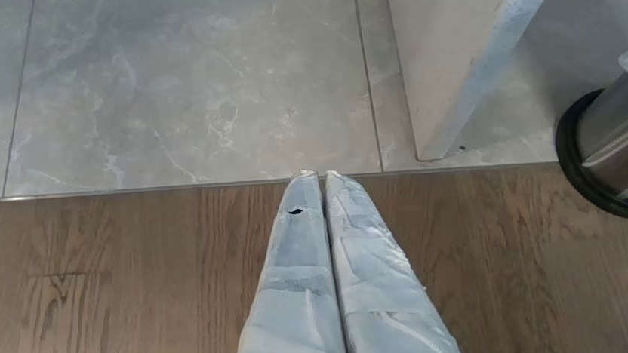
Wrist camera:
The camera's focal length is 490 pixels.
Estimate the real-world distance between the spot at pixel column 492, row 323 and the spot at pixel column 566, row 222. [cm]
21.1
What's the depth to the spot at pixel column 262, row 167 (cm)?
81.5
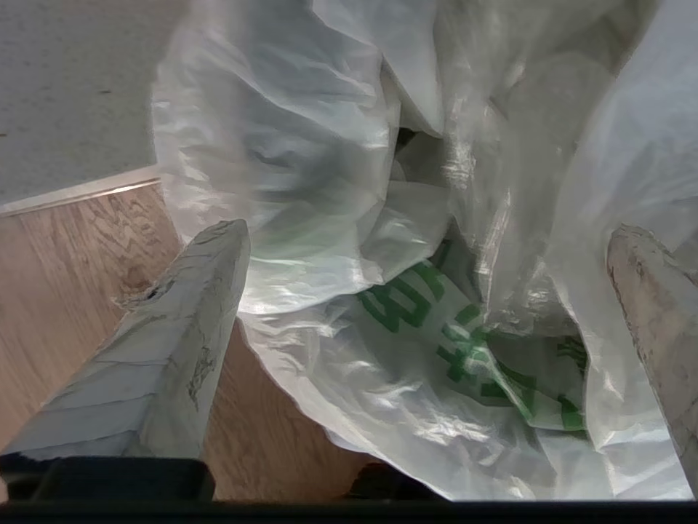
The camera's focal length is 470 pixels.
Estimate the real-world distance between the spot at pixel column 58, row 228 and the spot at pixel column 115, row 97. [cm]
40.5
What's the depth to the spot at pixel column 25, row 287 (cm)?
73.8
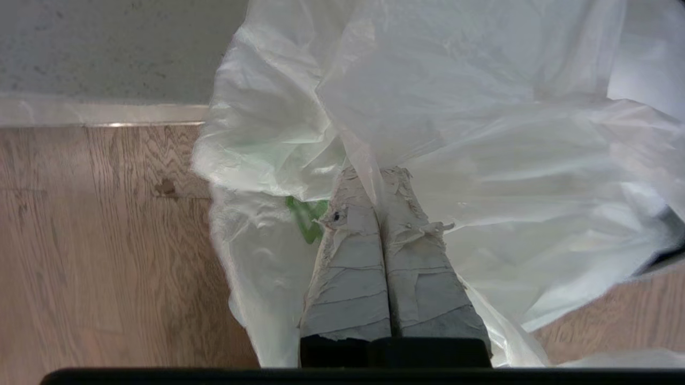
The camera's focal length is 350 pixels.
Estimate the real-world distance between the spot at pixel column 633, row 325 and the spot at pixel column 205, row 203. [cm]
67.8
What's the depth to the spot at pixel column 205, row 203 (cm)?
61.1
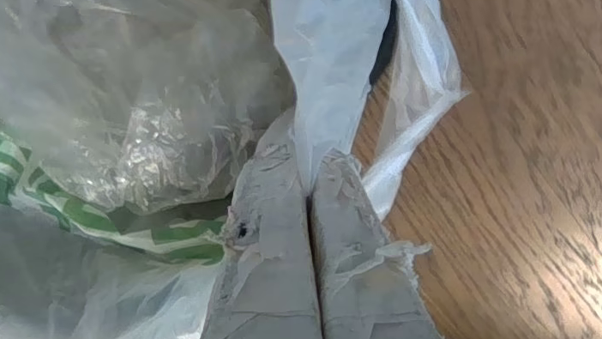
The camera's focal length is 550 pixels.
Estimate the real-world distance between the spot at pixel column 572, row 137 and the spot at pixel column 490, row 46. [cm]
9.0
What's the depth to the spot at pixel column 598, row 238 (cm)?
44.0
